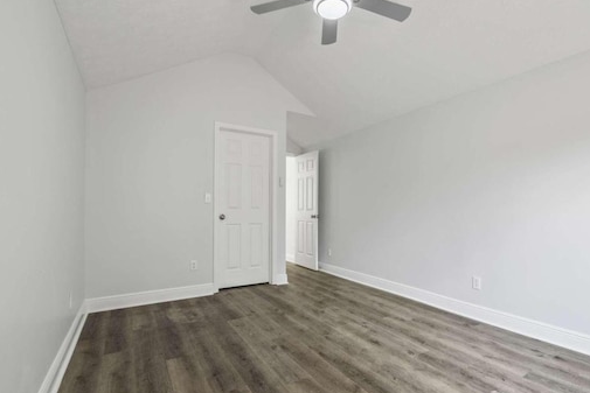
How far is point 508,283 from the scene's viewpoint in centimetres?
257

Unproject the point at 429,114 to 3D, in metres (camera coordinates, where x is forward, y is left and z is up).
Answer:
(3.43, -1.60, 0.96)

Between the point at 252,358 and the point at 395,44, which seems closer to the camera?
the point at 252,358

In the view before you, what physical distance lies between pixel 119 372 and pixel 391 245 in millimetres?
3074

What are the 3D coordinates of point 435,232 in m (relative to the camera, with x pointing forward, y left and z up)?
(3.29, -1.63, -0.42)

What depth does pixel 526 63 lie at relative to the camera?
8.09ft

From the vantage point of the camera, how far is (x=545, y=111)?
2397 millimetres

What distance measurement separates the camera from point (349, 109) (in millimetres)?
4163

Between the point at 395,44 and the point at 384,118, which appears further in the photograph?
the point at 384,118

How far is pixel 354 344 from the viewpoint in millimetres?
2333

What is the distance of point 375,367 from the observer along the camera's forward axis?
1.97 m

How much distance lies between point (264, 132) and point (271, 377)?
3.18 m

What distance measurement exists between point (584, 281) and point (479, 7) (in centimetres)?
228

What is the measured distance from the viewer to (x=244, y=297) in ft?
12.1

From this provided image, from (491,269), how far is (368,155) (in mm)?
2252

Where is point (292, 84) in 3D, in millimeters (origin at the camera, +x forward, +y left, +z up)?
(4314, 3, 1564)

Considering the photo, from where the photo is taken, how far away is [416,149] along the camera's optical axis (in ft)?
11.7

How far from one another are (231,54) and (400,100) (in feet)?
7.50

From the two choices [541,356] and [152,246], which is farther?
[152,246]

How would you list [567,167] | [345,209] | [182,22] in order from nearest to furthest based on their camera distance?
[567,167] < [182,22] < [345,209]

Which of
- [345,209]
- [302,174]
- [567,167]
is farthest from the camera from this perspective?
[302,174]

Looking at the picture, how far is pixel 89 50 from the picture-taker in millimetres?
2757

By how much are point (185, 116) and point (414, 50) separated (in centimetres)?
270
